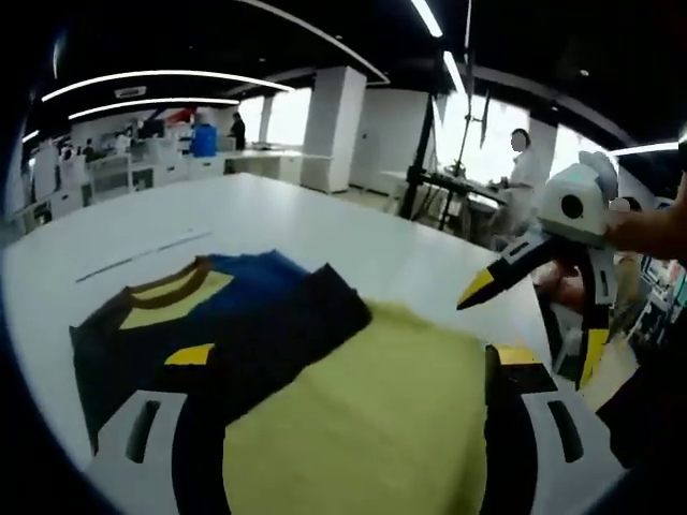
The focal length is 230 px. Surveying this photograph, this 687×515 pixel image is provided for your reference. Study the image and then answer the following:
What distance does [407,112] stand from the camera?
407.1cm

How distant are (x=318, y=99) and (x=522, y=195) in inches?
157.56

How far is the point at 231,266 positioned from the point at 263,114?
21.737 ft

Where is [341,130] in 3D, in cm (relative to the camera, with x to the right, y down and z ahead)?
(-20.0, -230.2, 389.4)

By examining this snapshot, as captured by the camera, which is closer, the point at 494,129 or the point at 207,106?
the point at 494,129

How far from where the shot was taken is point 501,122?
10.378 feet

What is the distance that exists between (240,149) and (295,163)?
1457 millimetres

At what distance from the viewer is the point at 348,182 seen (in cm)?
465.1

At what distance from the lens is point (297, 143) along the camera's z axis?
16.271ft

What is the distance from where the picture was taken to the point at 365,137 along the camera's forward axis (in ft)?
15.275

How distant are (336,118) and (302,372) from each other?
14.301ft

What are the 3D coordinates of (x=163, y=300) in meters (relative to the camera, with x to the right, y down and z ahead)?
(-0.208, 0.054, 0.183)

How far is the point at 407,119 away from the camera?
4.122 metres

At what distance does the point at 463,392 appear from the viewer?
15.6 centimetres

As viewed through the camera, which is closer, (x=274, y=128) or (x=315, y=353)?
(x=315, y=353)

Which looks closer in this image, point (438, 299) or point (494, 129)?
point (438, 299)

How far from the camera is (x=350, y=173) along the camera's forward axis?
198.56 inches

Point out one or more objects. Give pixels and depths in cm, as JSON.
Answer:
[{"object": "white pillar", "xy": [333, 123], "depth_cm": 375.4}, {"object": "tripod stand", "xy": [424, 150], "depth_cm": 73.5}, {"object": "dark navy garment", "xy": [252, 322], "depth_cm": 19.7}, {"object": "white table", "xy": [268, 220], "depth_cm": 45.2}, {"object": "yellow template sheet", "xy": [376, 418], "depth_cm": 13.2}]
